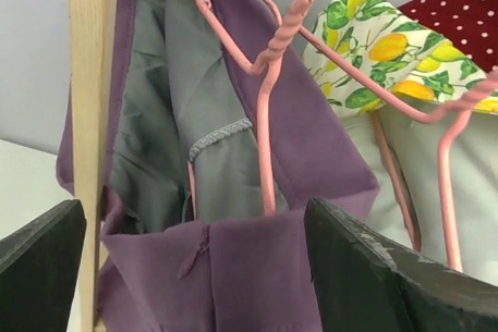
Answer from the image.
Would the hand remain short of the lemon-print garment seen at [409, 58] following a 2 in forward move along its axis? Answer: yes
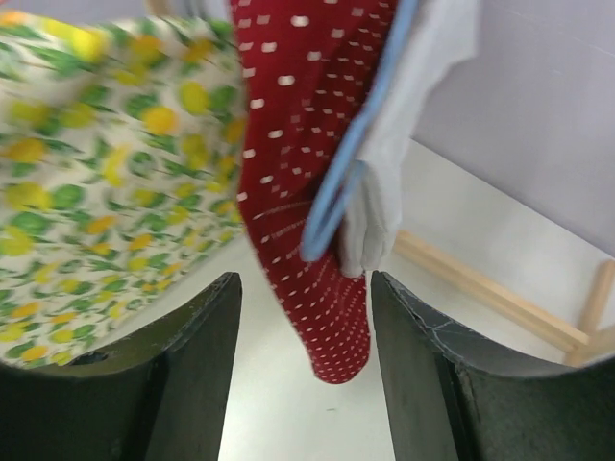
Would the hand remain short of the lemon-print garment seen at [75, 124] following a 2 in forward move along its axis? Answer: yes
